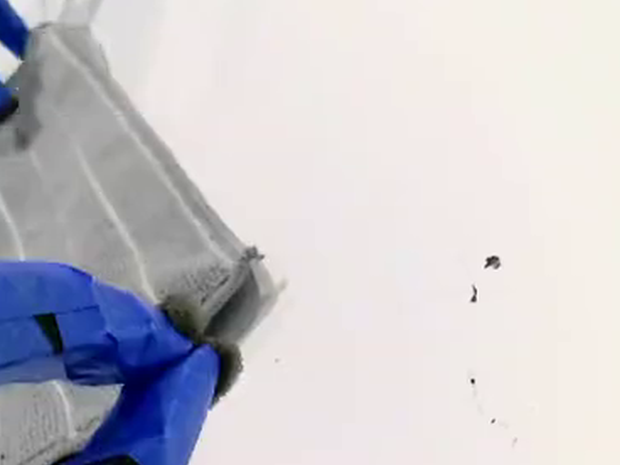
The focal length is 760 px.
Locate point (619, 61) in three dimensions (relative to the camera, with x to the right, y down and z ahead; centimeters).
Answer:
(7.3, -4.0, 18.8)

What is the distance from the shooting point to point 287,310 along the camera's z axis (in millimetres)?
225

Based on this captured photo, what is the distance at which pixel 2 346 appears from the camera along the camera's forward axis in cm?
8.7

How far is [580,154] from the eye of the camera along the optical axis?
18.2 centimetres

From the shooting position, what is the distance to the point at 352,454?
0.601 feet

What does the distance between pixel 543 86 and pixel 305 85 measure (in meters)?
0.10

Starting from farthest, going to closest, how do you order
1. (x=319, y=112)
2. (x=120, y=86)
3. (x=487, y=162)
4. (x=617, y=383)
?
1. (x=120, y=86)
2. (x=319, y=112)
3. (x=487, y=162)
4. (x=617, y=383)

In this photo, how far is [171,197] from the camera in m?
0.29

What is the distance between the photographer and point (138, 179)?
321mm

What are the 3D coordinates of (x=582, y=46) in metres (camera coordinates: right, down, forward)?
(0.068, -0.046, 0.198)

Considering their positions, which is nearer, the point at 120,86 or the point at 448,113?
the point at 448,113

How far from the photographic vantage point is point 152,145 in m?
0.33

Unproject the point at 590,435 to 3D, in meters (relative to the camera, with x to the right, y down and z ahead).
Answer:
(0.054, 0.039, 0.149)

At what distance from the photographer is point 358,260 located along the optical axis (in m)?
0.21

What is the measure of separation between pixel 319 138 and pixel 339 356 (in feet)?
0.28

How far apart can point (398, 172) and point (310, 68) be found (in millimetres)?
77

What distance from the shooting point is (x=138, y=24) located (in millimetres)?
422

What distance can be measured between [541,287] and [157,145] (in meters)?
0.20

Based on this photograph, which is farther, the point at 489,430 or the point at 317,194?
the point at 317,194

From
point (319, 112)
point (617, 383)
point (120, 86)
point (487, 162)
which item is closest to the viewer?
point (617, 383)

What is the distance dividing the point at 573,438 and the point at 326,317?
0.261 ft

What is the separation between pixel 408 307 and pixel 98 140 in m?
0.23

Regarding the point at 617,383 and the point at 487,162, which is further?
the point at 487,162
